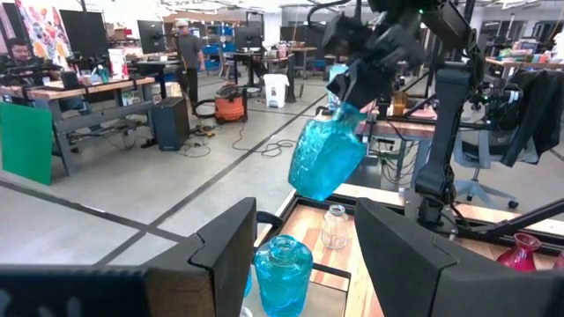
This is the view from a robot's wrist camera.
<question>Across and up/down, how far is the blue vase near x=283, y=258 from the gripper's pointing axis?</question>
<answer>Left by 1.1 cm, then down by 15.9 cm</answer>
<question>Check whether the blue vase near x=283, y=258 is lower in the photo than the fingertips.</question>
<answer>Yes</answer>
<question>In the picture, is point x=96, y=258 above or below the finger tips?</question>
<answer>Below</answer>
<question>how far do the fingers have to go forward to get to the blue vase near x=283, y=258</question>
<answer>About 17.0 cm</answer>
